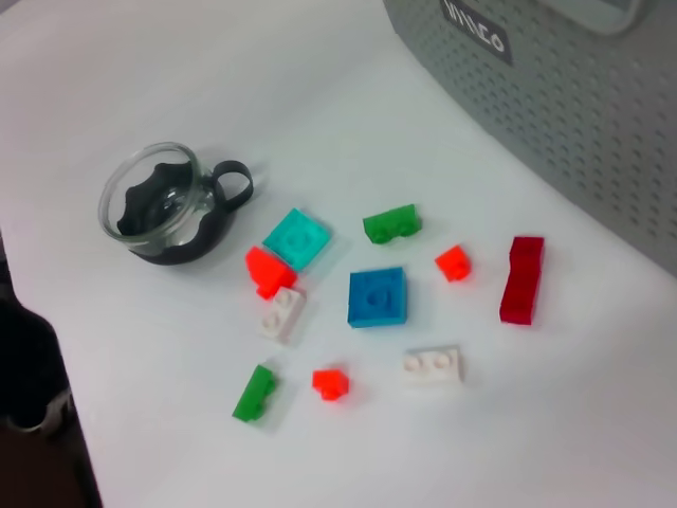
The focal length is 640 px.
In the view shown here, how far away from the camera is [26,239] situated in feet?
1.695

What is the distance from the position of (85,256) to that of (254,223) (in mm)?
142

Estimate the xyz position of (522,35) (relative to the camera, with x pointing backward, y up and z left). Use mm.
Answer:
(-268, 92, -74)

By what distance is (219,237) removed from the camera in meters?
0.440

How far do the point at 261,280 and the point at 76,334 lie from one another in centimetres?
15.2

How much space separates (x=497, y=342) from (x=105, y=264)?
0.955 ft

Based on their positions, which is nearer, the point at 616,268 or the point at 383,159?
the point at 616,268

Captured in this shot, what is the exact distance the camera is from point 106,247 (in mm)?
478

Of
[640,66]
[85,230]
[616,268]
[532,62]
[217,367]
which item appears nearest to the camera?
[640,66]

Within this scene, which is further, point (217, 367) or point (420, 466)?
point (217, 367)

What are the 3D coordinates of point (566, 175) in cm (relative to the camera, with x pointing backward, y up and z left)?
(-32.3, 4.1, -11.1)

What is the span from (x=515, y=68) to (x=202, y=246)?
22.9 cm

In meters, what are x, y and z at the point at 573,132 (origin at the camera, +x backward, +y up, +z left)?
(-0.286, 0.055, -0.102)

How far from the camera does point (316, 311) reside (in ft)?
1.259

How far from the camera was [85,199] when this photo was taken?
0.512m

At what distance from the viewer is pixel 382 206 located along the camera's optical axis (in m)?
0.401

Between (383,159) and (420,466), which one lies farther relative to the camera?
(383,159)

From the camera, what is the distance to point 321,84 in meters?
0.473

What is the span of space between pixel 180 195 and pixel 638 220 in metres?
0.292

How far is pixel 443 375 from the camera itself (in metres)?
0.332

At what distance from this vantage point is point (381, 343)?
35.9 cm

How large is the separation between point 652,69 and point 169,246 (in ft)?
0.979

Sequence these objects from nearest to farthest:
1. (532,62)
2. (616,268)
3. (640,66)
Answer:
(640,66)
(532,62)
(616,268)
